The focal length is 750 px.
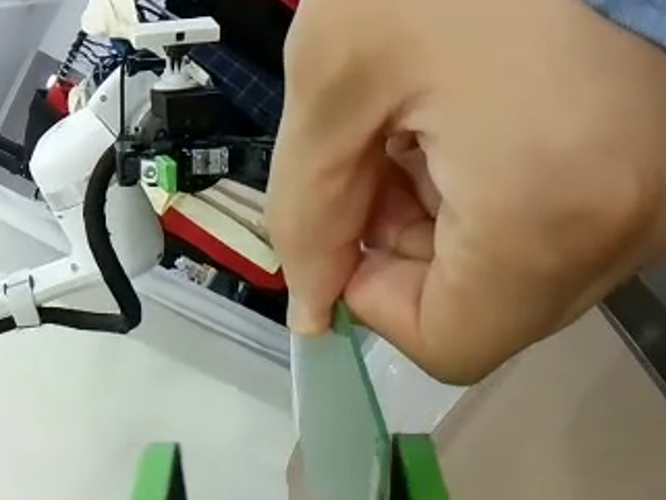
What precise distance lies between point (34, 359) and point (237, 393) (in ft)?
1.753

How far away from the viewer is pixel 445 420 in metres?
0.623

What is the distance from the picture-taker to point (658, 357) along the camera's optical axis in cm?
43.1

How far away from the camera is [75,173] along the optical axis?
0.685 m

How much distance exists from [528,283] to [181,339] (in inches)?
73.27

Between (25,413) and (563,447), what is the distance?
5.646 ft

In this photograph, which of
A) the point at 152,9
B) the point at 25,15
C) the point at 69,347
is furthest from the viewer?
the point at 25,15

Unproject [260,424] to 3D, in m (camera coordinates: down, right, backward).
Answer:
(0.455, -0.187, -1.916)

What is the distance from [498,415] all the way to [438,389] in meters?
0.063

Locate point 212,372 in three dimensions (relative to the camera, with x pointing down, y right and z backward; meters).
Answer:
(0.316, -0.308, -1.897)

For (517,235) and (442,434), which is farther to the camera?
(442,434)

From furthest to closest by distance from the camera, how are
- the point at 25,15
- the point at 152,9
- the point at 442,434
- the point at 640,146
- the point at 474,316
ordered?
the point at 25,15 > the point at 152,9 > the point at 442,434 > the point at 474,316 > the point at 640,146

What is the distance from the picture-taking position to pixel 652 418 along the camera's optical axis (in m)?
0.410

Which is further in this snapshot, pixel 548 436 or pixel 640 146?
pixel 548 436

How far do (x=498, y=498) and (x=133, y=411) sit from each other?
60.63 inches

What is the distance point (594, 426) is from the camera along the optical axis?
0.454 m

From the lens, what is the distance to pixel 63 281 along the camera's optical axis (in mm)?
741

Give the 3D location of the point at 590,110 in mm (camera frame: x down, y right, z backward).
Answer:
(-23, 44, -121)

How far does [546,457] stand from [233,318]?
1.771m

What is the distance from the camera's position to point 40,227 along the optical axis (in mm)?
1991

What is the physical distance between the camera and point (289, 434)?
1929mm

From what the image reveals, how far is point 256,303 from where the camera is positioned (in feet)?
7.583
